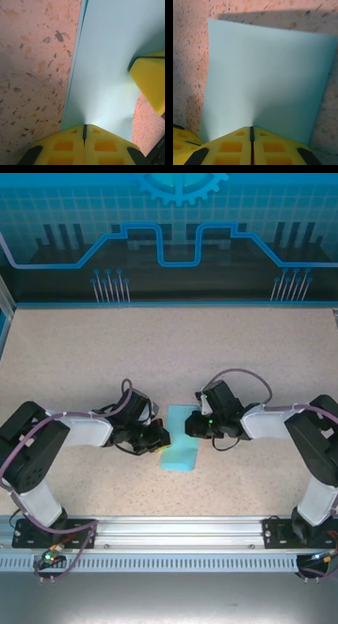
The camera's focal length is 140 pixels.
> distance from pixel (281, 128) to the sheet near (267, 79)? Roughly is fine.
approximately 3 cm
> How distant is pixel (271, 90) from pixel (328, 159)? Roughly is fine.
approximately 5 cm
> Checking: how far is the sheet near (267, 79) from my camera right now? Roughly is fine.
approximately 9 cm
